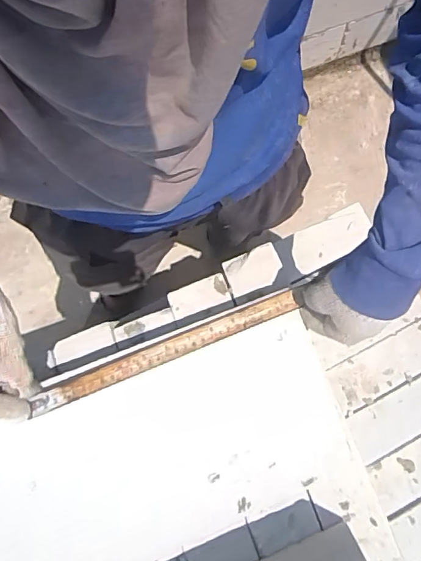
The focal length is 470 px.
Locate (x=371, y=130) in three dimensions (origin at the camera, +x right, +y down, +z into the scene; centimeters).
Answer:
(51.6, -47.8, 138.8)

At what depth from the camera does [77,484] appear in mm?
541

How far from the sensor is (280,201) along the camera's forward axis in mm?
633

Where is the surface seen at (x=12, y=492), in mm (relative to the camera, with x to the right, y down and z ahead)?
(-187, 198, 547)

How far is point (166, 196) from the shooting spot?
1.220 feet

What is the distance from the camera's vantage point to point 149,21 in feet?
0.660

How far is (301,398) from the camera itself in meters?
0.532

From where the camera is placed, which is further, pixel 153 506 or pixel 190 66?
pixel 153 506

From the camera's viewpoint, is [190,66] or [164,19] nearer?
[164,19]

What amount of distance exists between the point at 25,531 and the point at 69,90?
0.453m

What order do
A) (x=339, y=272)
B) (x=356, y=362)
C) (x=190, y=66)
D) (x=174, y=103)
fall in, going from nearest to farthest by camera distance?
(x=190, y=66), (x=174, y=103), (x=339, y=272), (x=356, y=362)

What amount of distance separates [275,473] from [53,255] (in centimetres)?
106.4

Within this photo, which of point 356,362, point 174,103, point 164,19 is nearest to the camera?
point 164,19

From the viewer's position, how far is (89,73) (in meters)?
0.252

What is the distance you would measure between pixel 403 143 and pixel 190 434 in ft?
1.204

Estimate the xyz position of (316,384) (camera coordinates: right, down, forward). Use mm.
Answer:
(120, 107, 533)

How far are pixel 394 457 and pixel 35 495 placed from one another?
20.47 inches

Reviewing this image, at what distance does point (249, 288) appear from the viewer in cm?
62.7

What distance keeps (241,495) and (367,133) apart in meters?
1.186

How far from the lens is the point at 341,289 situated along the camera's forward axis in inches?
17.31

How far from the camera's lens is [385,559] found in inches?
23.02

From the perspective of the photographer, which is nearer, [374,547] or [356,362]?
[374,547]

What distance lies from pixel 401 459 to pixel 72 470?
1.649 ft
